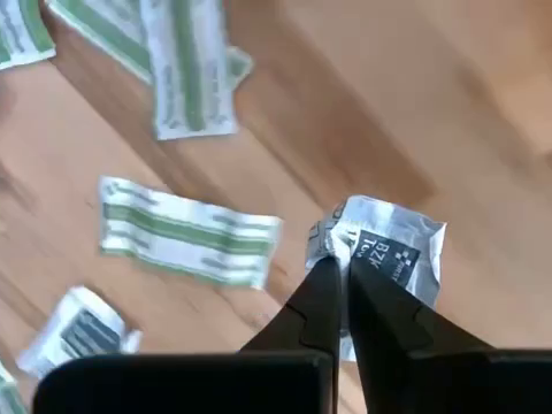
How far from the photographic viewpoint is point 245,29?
15.6cm

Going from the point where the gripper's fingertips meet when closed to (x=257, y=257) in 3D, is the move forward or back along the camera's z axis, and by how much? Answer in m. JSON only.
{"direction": "forward", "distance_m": 0.064}

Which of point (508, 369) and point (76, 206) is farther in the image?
point (76, 206)

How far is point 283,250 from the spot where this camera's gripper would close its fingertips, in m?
0.065

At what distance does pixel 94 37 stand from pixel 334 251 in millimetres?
137

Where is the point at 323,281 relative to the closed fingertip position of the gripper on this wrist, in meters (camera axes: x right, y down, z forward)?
(-0.010, -0.001, -0.022)

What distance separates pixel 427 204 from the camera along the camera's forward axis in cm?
16.1

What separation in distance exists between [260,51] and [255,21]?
0.039 feet

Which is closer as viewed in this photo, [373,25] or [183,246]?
[373,25]

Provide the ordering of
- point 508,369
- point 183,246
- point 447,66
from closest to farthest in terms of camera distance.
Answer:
point 508,369 < point 447,66 < point 183,246

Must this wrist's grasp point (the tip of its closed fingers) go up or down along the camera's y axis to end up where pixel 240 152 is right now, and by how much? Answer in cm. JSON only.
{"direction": "up", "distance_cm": 4.2}

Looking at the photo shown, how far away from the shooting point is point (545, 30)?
14.3 cm

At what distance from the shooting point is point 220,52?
0.516ft

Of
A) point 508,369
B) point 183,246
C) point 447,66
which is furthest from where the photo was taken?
point 183,246

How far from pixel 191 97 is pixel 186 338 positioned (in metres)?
0.112

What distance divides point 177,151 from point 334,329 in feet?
0.408

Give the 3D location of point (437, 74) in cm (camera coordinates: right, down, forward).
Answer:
(6.8, -5.6, 15.1)

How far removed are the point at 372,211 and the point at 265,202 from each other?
0.233 ft

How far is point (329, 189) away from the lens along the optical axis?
16.4 centimetres

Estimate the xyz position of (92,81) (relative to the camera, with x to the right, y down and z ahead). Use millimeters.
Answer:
(-78, -54, 166)

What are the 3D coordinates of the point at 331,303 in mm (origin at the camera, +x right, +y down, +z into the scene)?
(11, 19, 74)

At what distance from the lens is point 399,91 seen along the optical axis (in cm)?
15.4

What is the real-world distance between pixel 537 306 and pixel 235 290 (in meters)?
0.143

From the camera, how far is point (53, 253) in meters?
0.181

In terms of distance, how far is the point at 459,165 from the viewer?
0.156 meters

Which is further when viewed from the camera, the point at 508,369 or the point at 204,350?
the point at 204,350

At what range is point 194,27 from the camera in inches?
6.15
